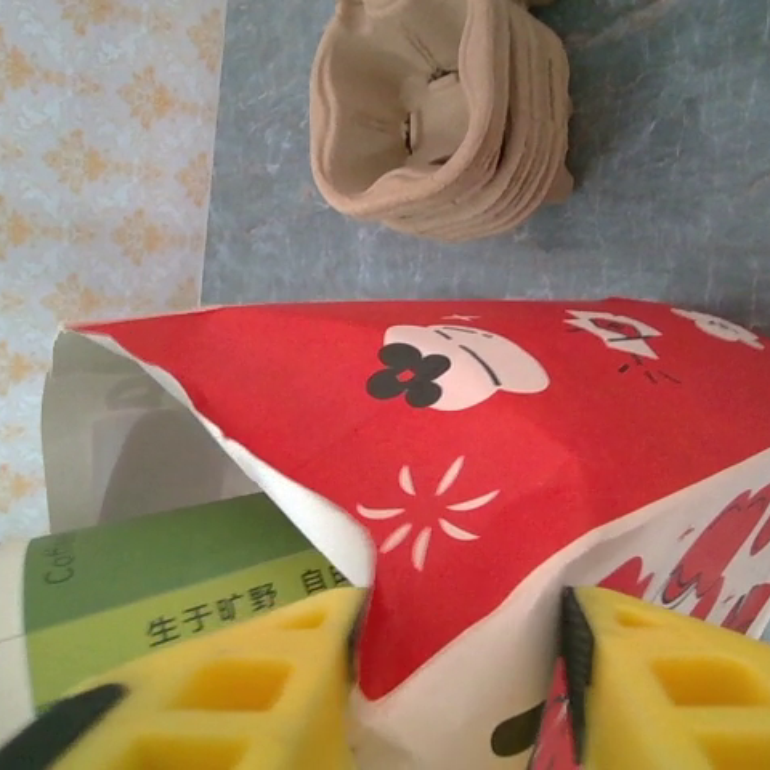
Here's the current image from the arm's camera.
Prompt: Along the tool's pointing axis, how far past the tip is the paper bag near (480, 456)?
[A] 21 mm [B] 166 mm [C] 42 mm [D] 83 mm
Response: A

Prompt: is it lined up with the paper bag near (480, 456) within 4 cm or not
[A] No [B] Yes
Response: B

